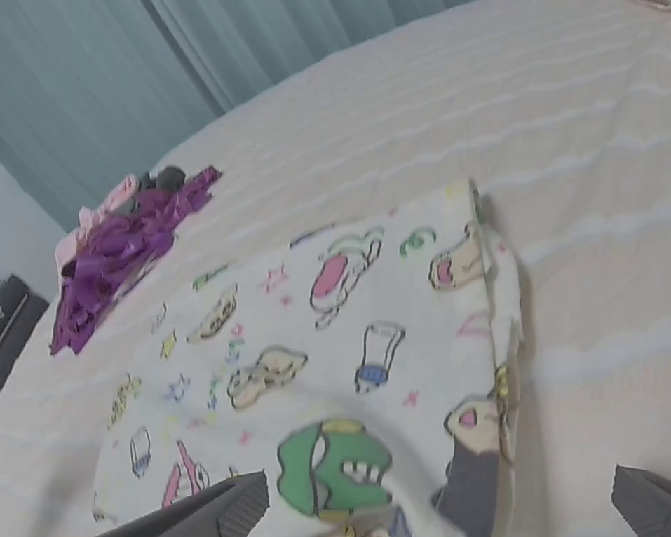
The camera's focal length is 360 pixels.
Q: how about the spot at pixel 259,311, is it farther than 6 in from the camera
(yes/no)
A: Yes.
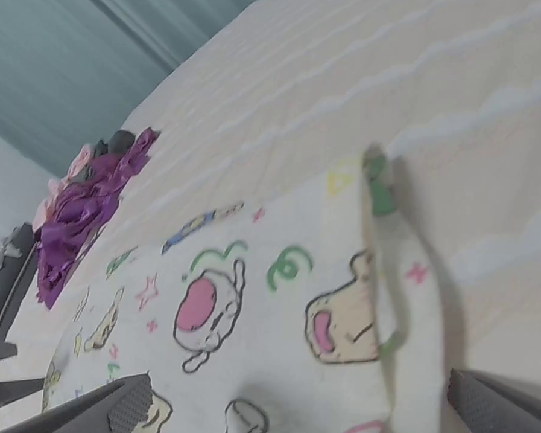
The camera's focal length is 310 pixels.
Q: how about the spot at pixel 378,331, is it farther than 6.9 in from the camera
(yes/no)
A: No.
